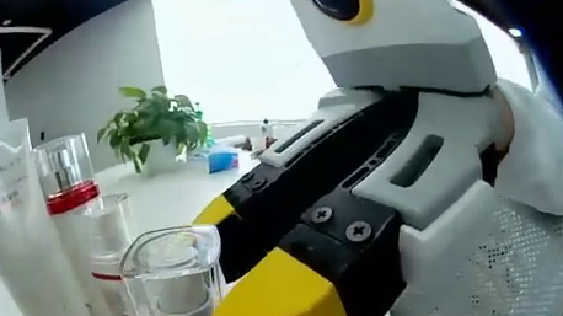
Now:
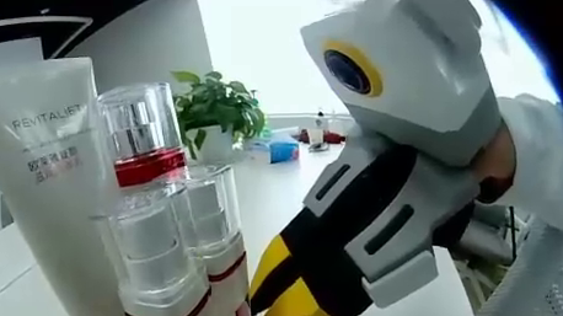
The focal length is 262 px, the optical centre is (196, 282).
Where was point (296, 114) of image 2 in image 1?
[242, 122]
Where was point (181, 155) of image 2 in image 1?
[94, 187]
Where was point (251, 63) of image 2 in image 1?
[201, 73]
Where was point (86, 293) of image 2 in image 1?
[29, 292]
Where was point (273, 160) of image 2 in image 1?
[212, 170]
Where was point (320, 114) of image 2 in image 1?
[265, 122]
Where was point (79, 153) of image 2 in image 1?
[19, 195]
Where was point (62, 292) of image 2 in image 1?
[13, 292]
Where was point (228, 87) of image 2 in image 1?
[172, 101]
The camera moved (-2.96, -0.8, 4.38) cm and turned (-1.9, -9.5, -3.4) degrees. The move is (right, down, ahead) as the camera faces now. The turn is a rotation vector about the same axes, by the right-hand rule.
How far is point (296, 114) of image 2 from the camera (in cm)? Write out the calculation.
Match in image 1: (242, 122)
Lens distortion: too large to triangulate
Depth ≈ 176.3 cm
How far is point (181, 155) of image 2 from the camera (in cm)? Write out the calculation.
Match in image 1: (94, 187)
Lens distortion: too large to triangulate
Depth ≈ 12.2 cm
